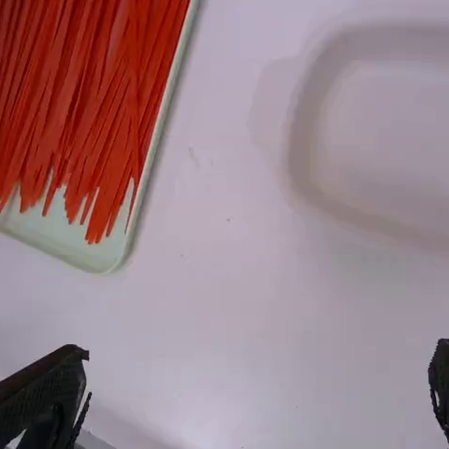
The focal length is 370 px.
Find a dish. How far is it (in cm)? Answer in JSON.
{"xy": [425, 150], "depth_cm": 25.6}
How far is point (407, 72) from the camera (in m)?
0.256
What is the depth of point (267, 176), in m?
0.289
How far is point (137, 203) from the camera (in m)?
0.314
